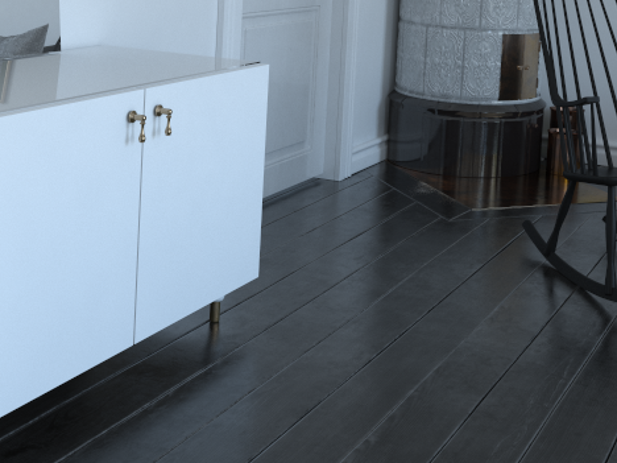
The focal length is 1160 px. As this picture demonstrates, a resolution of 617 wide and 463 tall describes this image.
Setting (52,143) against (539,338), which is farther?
(539,338)

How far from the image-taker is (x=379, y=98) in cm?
550

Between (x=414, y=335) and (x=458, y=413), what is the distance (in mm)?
517

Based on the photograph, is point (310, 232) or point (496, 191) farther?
point (496, 191)

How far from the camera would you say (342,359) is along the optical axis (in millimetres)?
3181

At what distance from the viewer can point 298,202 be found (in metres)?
4.78

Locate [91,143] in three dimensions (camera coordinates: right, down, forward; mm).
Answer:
(-470, -196, 2615)

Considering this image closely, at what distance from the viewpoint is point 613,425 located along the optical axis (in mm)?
2818

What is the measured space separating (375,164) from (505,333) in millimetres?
2227

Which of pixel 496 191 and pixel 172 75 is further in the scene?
pixel 172 75

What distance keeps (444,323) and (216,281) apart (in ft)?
2.27

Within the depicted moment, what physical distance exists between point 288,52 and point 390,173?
0.92 meters

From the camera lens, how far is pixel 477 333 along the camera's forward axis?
11.1ft

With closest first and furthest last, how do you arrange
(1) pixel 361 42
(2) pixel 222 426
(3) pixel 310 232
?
1. (2) pixel 222 426
2. (3) pixel 310 232
3. (1) pixel 361 42

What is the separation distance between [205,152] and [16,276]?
2.32 ft

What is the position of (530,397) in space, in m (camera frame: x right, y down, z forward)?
(0.55, 0.41, 2.96)

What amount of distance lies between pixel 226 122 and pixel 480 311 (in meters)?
1.01

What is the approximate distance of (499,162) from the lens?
5.32m

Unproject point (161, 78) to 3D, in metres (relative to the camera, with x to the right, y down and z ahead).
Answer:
(-1.02, -1.06, 8.18)

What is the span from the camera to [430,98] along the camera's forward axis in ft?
17.4

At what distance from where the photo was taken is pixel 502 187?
202 inches

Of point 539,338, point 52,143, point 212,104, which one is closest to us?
point 52,143

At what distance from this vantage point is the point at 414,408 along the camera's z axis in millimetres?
2895
